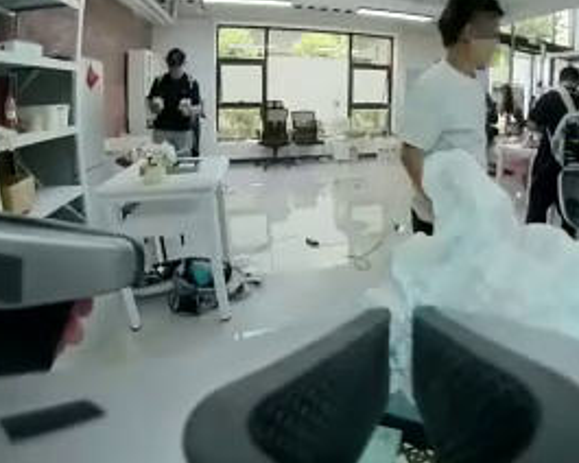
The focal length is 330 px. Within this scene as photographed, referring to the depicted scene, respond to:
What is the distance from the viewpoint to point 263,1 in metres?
3.824

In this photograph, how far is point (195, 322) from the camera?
1.954m

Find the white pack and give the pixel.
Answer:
(534,274)

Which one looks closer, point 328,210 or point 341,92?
point 328,210

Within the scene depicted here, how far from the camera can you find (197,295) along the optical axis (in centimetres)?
203.6

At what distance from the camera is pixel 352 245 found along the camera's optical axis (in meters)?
2.700

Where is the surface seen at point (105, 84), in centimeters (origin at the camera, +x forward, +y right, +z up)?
(376.3, -231.9, 161.3)

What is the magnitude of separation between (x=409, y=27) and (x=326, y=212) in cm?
337.2

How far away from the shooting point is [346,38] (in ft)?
15.096

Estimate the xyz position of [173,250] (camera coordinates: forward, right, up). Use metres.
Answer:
(2.806, -0.929, -0.165)

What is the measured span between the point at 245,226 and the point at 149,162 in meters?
1.645

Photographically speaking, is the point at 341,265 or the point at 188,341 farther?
the point at 341,265

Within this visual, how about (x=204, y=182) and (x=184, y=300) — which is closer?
(x=204, y=182)

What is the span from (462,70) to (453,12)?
206mm

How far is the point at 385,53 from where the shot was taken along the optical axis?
4.604m

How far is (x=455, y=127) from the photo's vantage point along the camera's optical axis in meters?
0.899

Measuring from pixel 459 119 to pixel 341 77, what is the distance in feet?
14.789

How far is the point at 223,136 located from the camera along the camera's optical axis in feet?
17.981
